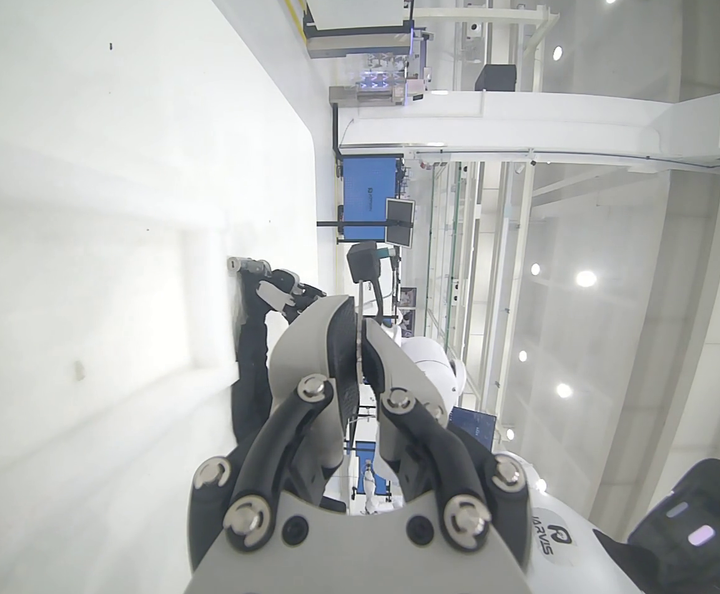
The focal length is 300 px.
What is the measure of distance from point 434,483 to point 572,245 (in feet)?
18.075

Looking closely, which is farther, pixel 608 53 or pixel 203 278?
pixel 608 53

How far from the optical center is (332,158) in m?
4.252

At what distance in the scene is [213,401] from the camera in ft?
1.082

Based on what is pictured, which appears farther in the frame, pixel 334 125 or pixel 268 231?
pixel 334 125

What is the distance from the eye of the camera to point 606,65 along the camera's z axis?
379.1cm

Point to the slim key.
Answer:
[360,301]

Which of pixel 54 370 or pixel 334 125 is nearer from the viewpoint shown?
pixel 54 370

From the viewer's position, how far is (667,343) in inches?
144.59

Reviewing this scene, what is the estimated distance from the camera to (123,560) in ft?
0.627

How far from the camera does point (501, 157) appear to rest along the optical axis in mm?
4075

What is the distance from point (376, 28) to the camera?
9.863 feet

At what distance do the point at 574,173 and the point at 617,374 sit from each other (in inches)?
115.68

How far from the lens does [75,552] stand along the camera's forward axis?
0.156m

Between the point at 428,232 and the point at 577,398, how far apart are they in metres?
3.837

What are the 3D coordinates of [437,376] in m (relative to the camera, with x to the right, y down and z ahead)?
(0.093, 0.095, 0.354)

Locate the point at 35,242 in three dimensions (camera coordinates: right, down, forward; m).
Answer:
(-0.160, -0.028, 0.137)

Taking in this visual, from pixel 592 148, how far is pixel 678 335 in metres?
2.665
